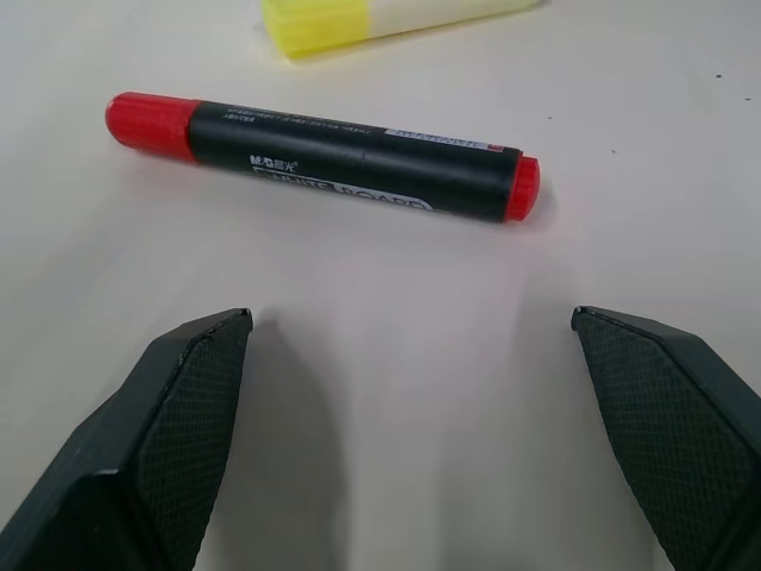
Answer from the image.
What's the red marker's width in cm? 1.7
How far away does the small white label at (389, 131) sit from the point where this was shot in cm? 11.2
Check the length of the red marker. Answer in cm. 11.2
